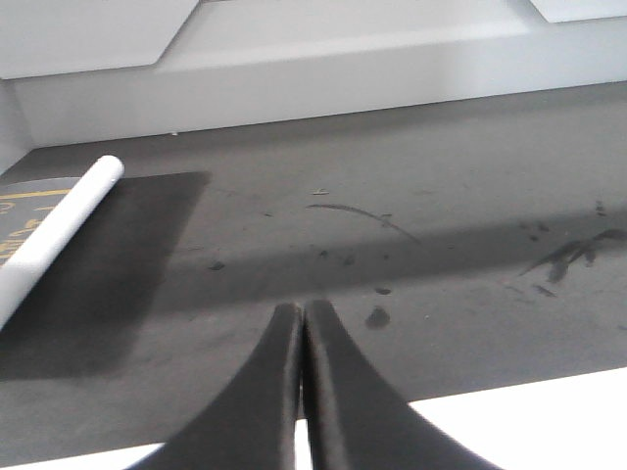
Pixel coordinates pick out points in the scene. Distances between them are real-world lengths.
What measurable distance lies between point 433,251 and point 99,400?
305mm

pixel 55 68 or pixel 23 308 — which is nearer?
pixel 23 308

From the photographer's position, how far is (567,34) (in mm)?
949

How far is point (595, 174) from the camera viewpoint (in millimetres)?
591

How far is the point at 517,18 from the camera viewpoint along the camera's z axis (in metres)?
0.922

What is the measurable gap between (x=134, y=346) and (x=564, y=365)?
11.91 inches

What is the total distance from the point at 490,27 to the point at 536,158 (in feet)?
1.275

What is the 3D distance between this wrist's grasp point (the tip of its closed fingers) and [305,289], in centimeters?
30.0

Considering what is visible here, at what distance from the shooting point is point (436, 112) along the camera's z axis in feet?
2.975

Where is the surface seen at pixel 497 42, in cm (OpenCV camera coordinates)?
(37.5, -32.9, 93.8)

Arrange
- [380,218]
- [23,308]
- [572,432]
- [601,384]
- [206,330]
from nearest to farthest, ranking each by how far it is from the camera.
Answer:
1. [572,432]
2. [601,384]
3. [206,330]
4. [23,308]
5. [380,218]

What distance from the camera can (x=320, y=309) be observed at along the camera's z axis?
0.113 metres

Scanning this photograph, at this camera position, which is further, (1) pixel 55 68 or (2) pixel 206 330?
(1) pixel 55 68

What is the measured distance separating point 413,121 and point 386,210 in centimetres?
36.7

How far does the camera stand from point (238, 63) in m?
0.896

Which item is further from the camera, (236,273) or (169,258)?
(169,258)

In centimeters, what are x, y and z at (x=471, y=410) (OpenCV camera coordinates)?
(9.2, 10.7, 26.5)

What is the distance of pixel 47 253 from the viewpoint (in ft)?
1.540

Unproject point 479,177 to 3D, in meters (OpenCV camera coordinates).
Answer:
(0.224, -0.045, 0.613)

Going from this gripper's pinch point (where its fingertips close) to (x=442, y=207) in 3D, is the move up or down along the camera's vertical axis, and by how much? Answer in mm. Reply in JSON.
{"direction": "up", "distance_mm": 37}

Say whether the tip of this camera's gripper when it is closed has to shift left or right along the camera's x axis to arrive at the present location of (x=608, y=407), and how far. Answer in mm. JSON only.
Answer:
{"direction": "right", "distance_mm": 165}

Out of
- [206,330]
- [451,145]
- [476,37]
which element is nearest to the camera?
[206,330]

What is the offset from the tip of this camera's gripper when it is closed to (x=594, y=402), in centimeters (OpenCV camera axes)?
(15.9, 7.3, 14.4)

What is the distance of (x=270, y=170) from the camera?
0.701 metres

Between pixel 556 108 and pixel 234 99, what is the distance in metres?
0.583

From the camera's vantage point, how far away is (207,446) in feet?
0.204

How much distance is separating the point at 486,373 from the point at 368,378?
0.268m
